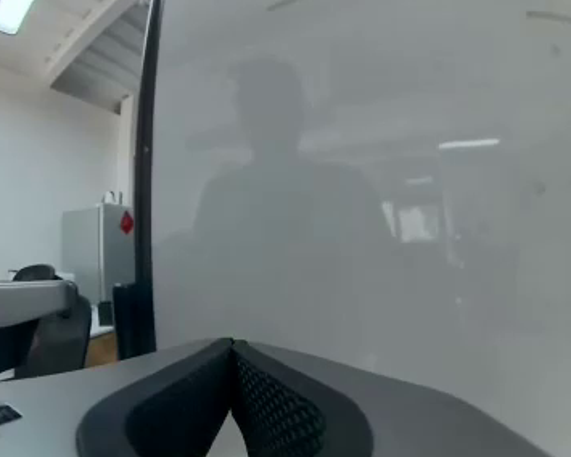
### Camera distance of the spot at [198, 100], in centimetres?
Roughly 20.3 centimeters.

### camera distance: the spot at [335, 226] less than the spot at [90, 129]? Reply YES or NO.
YES.

### Could you estimate how much farther the spot at [121, 269] is from the camera than the spot at [398, 213], in centimetres?
Roughly 175.5 centimeters.

### From the camera, how far is the spot at [410, 90], in centimetres?
Roughly 15.5 centimeters.

### In this picture, how far from the camera is the spot at [100, 267], in centimetres?
Roughly 172.0 centimeters.

### What's the 3D distance the spot at [335, 226] to the spot at [90, 129], in centimetres?
Roughly 335.5 centimeters.

